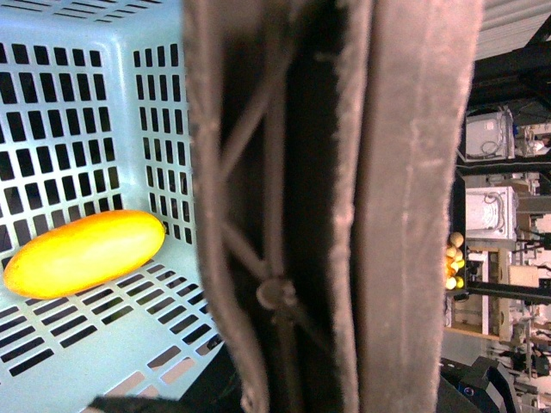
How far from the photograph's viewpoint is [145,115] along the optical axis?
0.31 meters

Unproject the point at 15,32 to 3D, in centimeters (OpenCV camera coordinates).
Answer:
(-18.2, -12.6, 24.0)

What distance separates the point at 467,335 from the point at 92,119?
0.32 metres

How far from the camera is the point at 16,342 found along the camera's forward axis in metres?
0.24

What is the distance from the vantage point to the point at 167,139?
300mm

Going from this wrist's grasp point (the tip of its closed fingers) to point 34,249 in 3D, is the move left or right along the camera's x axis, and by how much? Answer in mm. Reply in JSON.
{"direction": "left", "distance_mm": 192}

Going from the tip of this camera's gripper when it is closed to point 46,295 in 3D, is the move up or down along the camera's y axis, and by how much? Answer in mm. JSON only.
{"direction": "down", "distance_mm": 44}

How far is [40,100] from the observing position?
0.26 metres

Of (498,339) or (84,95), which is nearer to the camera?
(498,339)

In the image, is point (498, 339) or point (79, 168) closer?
point (498, 339)

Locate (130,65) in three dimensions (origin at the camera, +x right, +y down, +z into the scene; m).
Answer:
(-0.124, -0.124, 0.292)

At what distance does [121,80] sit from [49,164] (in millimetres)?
94

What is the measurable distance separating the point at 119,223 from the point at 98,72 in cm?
12.9

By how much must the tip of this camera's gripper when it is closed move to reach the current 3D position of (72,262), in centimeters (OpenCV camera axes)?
(-16.7, 1.9, 16.5)

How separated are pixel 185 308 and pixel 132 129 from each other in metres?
0.17

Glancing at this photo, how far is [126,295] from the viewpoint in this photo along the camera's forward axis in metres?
0.28

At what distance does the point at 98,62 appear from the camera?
0.29 meters

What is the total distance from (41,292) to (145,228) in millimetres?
90

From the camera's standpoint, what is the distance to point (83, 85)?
0.28 meters

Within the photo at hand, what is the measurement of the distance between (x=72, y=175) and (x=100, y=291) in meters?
0.10

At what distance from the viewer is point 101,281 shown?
28.6 centimetres

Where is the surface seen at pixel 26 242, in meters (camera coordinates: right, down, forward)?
(-0.203, 0.025, 0.278)

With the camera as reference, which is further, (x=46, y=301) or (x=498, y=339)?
(x=46, y=301)

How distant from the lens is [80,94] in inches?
11.20

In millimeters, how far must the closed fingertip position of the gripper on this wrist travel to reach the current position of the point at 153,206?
272
